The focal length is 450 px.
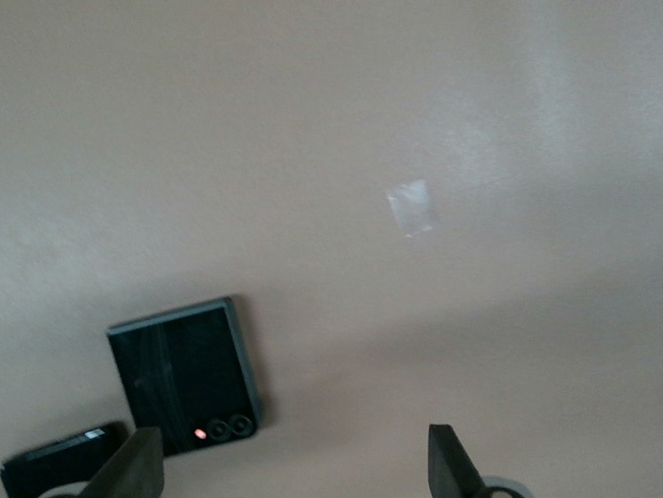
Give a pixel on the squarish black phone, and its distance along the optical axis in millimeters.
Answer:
(185,375), 256 millimeters

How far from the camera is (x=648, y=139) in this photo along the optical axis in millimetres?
267

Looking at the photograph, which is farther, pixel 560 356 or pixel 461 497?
pixel 560 356

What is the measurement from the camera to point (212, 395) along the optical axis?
257 mm

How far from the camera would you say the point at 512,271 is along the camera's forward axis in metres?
0.269

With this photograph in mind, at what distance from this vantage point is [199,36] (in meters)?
0.260

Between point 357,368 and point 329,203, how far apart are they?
100mm

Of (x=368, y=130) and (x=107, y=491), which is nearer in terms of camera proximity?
(x=107, y=491)

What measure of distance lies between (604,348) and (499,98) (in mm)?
163

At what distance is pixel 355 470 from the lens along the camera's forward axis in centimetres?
27.2

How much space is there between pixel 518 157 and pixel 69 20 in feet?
0.887

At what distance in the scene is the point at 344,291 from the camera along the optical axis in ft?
0.880

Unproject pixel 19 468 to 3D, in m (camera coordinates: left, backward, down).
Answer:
(0.186, -0.259, 0.130)

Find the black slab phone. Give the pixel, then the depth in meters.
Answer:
(55,467), 0.260 meters

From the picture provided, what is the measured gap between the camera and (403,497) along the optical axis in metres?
0.273

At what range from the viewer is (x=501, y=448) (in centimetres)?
27.2

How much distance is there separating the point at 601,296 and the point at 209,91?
0.261m

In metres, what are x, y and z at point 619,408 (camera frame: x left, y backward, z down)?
(-0.176, -0.272, 0.098)
